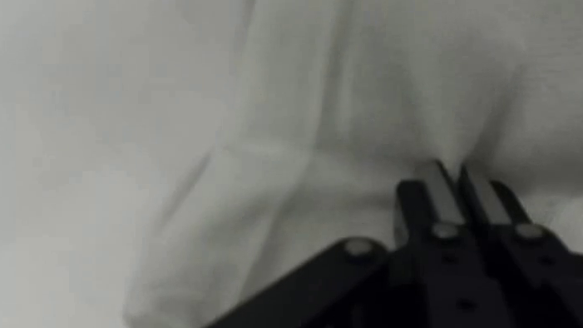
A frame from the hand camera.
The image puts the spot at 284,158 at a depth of 0.176 m.
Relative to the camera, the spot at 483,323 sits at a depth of 0.093 m.
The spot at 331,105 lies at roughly 0.169 m from the camera.
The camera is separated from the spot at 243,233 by 0.181 m.
